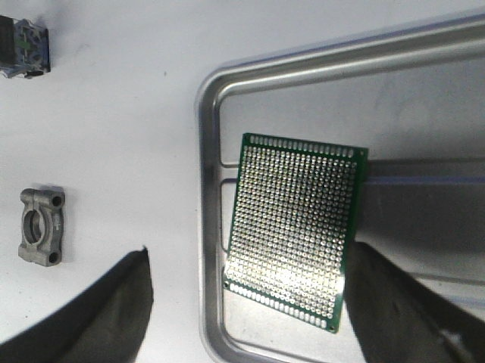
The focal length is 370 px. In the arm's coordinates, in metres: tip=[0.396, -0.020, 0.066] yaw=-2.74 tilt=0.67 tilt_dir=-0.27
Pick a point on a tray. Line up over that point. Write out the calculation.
Tray: at (399, 94)
Spot straight below the gripper: (317, 247)
Gap right in the picture ≈ 0.036 m
Gap up in the picture ≈ 0.062 m
Picture right, in the arm's axes = (cos(yaw), sin(yaw)) = (cos(-2.74), sin(-2.74)) = (-0.920, -0.391)
Picture up, in the arm's axes = (-sin(yaw), cos(yaw)) = (0.391, -0.920)
Move = gap right * picture right + gap up * picture up = 0.036 * (-0.920, -0.391) + 0.062 * (0.391, -0.920) = (-0.009, -0.071) m
Target = tip + move = (0.396, -0.020) + (-0.009, -0.071) = (0.387, -0.091) m
Length of the move = sqrt((-0.009)^2 + (-0.071)^2) = 0.072 m
Lined up already (within 0.02 m)? 0.072 >= 0.02, so no
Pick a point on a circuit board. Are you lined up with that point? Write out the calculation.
Circuit board: at (298, 188)
Spot straight below the gripper: (317, 247)
Gap right in the picture ≈ -0.007 m
Gap up in the picture ≈ 0.026 m
Picture right, in the arm's axes = (cos(yaw), sin(yaw)) = (cos(-2.74), sin(-2.74)) = (-0.920, -0.391)
Picture up, in the arm's axes = (-sin(yaw), cos(yaw)) = (0.391, -0.920)
Move = gap right * picture right + gap up * picture up = -0.007 * (-0.920, -0.391) + 0.026 * (0.391, -0.920) = (0.017, -0.021) m
Target = tip + move = (0.396, -0.020) + (0.017, -0.021) = (0.413, -0.041) m
Length of the move = sqrt(0.017^2 + (-0.021)^2) = 0.027 m
Lined up (within 0.02 m)? 0.027 >= 0.02, so no
